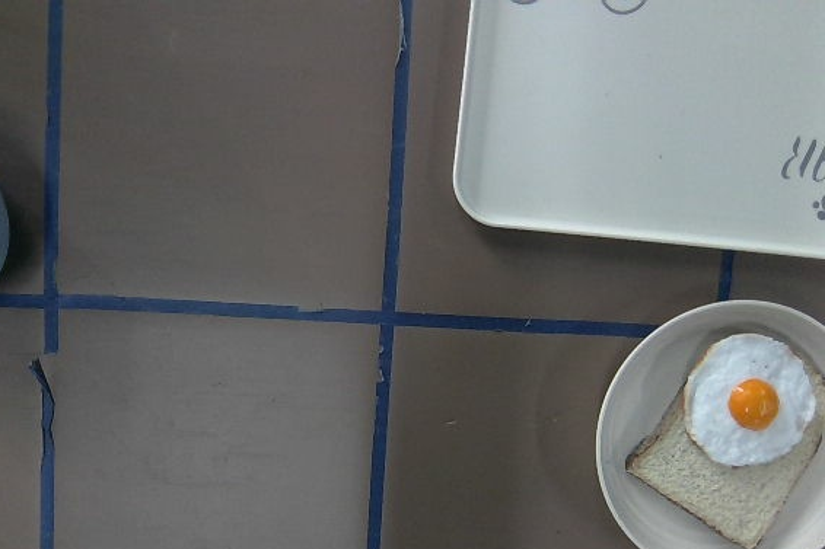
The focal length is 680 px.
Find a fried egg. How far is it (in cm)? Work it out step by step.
Pixel: (748, 392)
Edges: (702, 447), (794, 354)
Apparent span = √((794 − 702)² + (447 − 354)²) = 131 px
Physical span ≈ 9.0 cm
Distance = focal length × physical span / apparent span = 680 × 9.0 / 131 = 46.7 cm
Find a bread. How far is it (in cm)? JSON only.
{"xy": [739, 501], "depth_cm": 47.8}
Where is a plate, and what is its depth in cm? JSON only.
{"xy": [652, 374], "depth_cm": 48.3}
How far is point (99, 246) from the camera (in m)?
0.480
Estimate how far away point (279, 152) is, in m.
0.474
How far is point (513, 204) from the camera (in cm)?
47.5
